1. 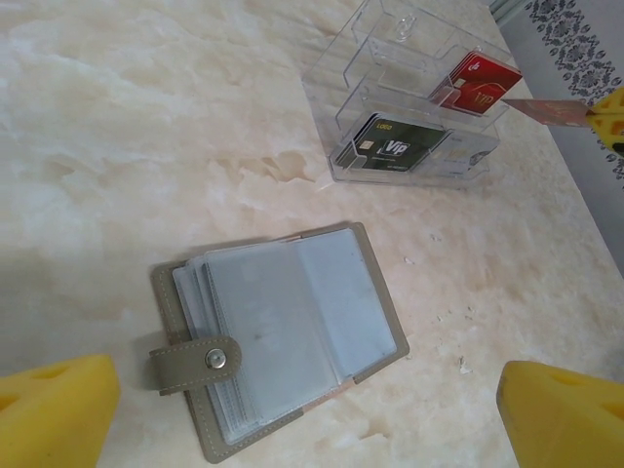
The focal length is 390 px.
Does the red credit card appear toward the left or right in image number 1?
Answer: Right.
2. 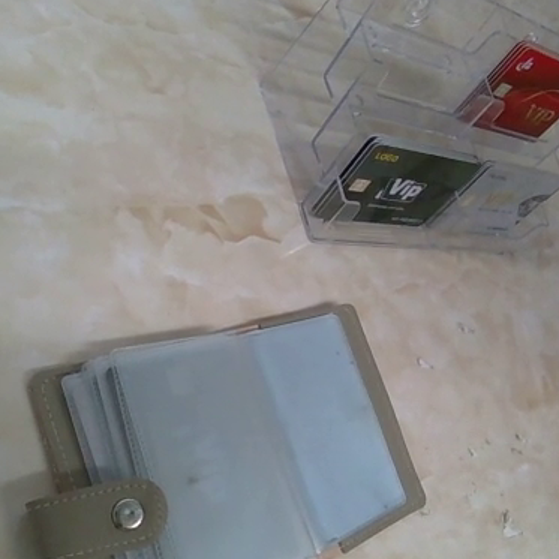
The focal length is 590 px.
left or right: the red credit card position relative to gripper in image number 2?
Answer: Right.
